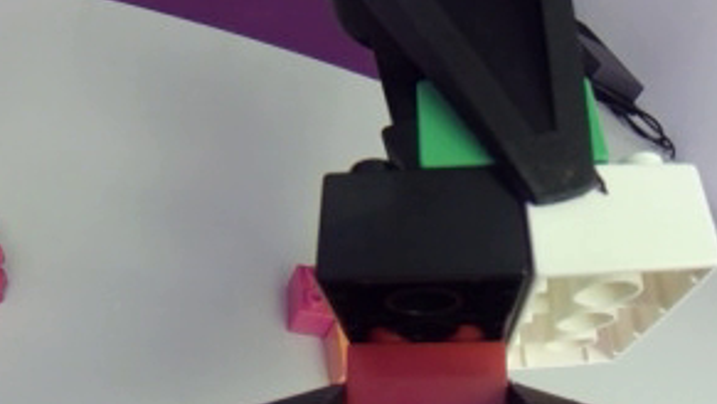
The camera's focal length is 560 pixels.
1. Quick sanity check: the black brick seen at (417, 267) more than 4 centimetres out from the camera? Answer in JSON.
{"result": true}
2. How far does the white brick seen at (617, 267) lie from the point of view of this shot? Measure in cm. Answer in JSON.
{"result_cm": 7.7}
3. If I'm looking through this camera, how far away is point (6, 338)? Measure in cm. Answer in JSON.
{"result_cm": 21.2}
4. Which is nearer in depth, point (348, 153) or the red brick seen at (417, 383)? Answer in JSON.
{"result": "red brick seen at (417, 383)"}
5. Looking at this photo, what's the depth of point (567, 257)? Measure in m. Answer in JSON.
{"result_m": 0.079}
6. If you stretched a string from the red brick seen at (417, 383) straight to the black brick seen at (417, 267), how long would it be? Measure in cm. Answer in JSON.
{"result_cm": 3.3}
